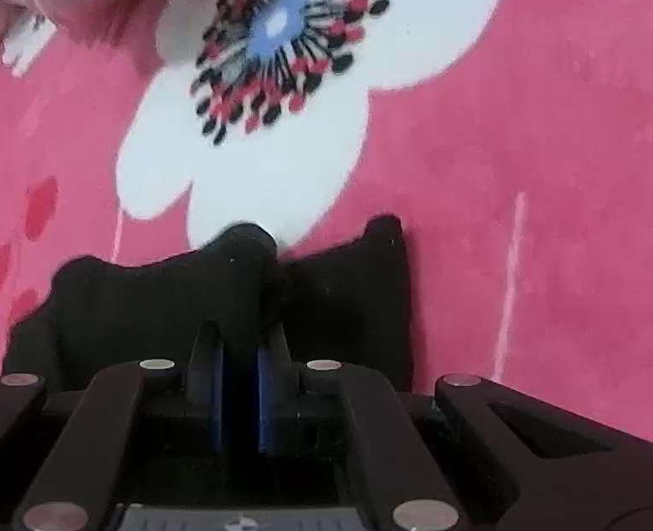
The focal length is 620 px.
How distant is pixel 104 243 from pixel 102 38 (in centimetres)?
19.4

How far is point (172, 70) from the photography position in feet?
1.144

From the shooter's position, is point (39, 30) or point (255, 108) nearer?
point (255, 108)

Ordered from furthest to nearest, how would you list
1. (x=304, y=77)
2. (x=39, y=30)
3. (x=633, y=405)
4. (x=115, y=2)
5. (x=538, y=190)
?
(x=39, y=30), (x=115, y=2), (x=304, y=77), (x=538, y=190), (x=633, y=405)

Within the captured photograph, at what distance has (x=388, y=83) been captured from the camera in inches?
9.26

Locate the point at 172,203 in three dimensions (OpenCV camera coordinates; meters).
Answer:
(-0.074, -0.030, 0.300)

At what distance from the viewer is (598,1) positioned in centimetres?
18.4

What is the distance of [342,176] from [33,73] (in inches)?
17.79

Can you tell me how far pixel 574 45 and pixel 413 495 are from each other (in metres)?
0.166

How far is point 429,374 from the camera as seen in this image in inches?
6.98

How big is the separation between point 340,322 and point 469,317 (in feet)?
0.122

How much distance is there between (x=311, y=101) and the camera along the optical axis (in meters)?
0.258

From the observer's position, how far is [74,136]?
1.340ft

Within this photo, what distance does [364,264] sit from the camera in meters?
0.188

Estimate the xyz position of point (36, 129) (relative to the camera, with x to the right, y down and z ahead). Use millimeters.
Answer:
(-234, -108, 470)

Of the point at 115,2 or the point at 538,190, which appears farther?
the point at 115,2

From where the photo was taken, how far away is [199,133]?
310 mm

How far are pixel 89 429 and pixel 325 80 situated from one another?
0.681ft

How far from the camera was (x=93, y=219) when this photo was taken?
0.347 meters

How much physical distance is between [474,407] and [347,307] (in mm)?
99

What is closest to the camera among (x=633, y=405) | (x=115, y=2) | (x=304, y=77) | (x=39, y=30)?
(x=633, y=405)

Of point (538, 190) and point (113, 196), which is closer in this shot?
point (538, 190)

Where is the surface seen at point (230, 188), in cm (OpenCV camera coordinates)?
(-4.2, -3.3, 27.3)
